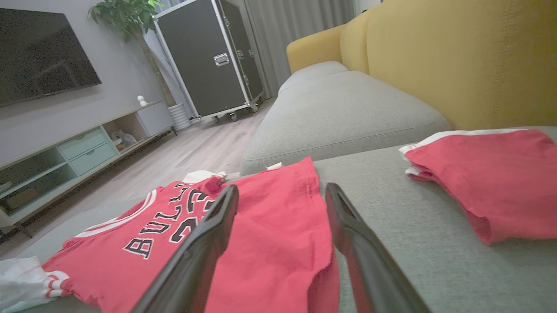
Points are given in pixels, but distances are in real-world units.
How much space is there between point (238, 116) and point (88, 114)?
161.8 centimetres

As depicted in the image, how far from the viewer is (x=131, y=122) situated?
2.427m

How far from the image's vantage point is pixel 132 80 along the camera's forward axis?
2740 millimetres

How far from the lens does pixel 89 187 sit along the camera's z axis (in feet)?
6.568

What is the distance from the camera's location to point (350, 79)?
1010 millimetres

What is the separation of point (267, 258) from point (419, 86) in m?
0.746

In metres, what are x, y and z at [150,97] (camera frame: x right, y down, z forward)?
(-1.808, -1.084, 2.994)

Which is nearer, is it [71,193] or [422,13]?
[422,13]

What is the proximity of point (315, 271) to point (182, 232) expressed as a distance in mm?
191

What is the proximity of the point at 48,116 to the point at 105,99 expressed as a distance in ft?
2.111

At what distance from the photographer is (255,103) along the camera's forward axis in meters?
2.798

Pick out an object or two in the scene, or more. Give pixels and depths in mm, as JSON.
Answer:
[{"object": "black wheeled case", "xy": [209, 56], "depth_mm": 2349}, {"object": "hem", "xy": [313, 184], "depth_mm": 284}, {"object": "seat", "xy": [415, 223], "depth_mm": 201}]

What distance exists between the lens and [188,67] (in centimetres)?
243.7

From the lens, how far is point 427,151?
236 mm

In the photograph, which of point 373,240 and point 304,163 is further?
point 304,163

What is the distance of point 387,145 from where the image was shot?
1.657 ft

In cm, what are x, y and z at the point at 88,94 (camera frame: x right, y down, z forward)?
(-200.3, -84.9, 219.6)

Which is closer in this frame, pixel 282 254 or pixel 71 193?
pixel 282 254
